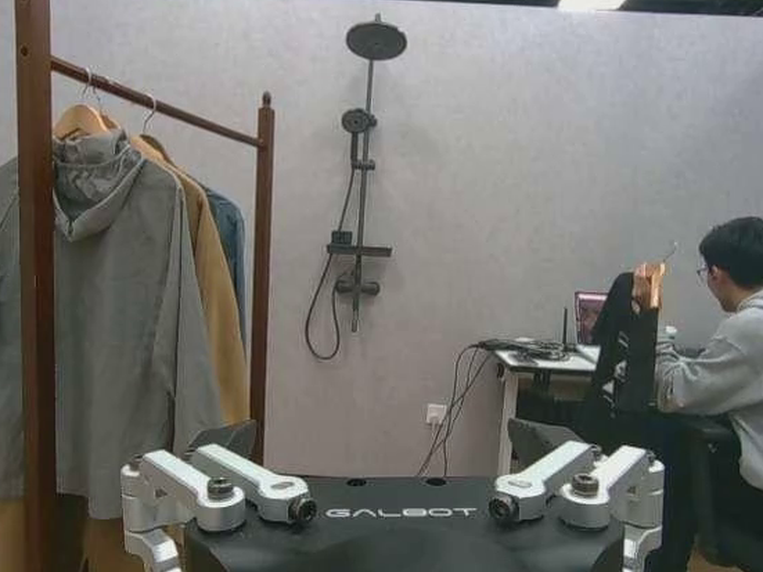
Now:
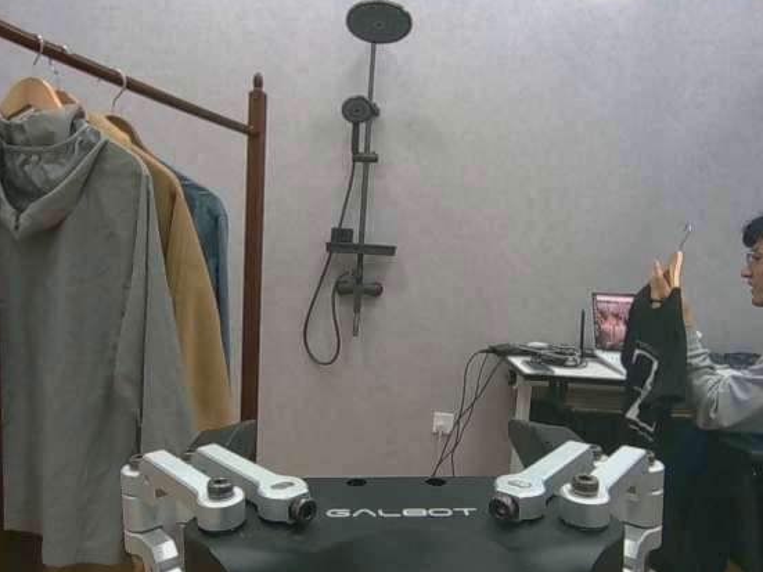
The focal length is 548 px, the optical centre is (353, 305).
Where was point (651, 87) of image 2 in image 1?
[630, 100]
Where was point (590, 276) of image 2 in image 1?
[574, 276]
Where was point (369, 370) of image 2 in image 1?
[366, 364]
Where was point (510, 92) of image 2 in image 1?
[498, 104]
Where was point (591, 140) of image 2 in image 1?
[575, 149]
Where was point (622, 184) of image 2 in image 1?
[603, 190]
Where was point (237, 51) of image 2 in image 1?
[243, 66]
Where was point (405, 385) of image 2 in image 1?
[400, 379]
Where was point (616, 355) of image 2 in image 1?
[596, 349]
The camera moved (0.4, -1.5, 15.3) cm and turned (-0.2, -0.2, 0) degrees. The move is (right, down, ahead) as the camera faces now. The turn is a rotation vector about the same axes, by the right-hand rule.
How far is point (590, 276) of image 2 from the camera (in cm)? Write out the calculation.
Match in image 1: (574, 276)
Lens distortion: small
Corrected for the turn = (574, 276) rotated by (0.2, 0.2, 0) degrees = (576, 274)
Parallax in x = 576 − 590 = -14 px
Pixels from centre = 576 − 353 = 223 px
Depth = (focal length × move right − pixels from centre × move ahead) ÷ parallax = (548 × 0.4 − 223 × 15.3) ÷ (-14) = (219.2 − 3411.9) ÷ (-14) = -3192.7 ÷ (-14) = 228.0 cm
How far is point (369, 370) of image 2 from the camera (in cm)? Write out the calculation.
Match in image 1: (366, 364)
Lens distortion: small
Corrected for the turn = (366, 364) rotated by (0.2, 0.2, 0) degrees = (368, 362)
Parallax in y = 362 − 370 = -8 px, too small to triangulate
Estimated depth ≈ 235.3 cm
